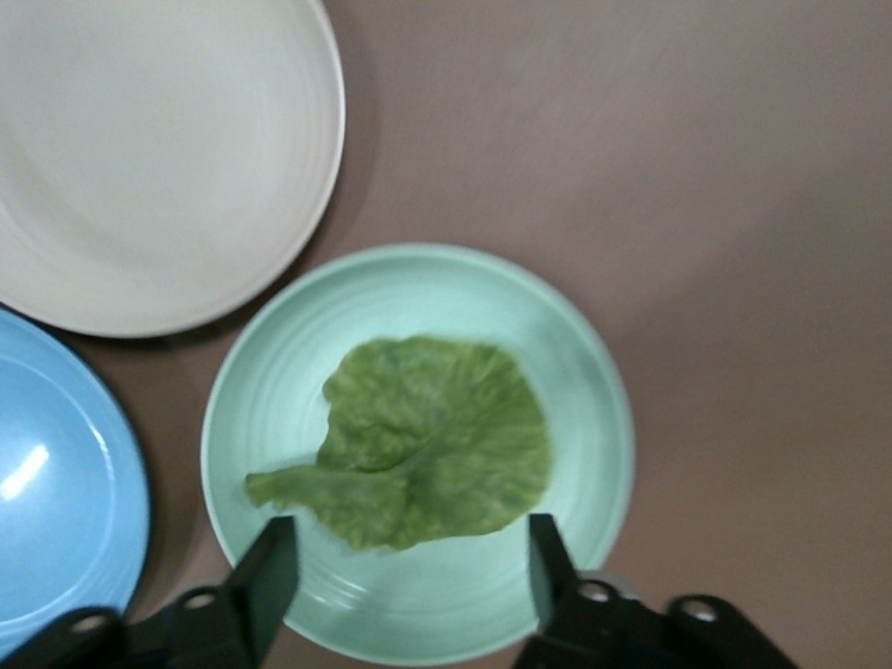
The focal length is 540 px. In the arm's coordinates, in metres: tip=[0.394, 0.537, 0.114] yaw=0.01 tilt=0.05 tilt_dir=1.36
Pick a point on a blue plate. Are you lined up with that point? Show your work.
Blue plate: pixel (73, 474)
Where the gripper would land: (422, 448)
Gap right in the image: about -0.174 m
Gap up in the image: about -0.014 m
Image right, in the arm's axes = (cos(yaw), sin(yaw)) = (cos(0.01), sin(0.01)) = (1.000, 0.010)
Image up, in the arm's axes = (-sin(yaw), cos(yaw)) = (-0.010, 1.000)
Move = gap right * image right + gap up * image up = -0.174 * (1.000, 0.010) + (-0.014) * (-0.010, 1.000) = (-0.174, -0.016) m
Target = tip + move = (0.394, 0.537) + (-0.174, -0.016) = (0.220, 0.521) m
Distance to move = sqrt((-0.174)^2 + (-0.016)^2) = 0.175 m
Lined up (within 0.02 m)? 0.175 >= 0.02, so no
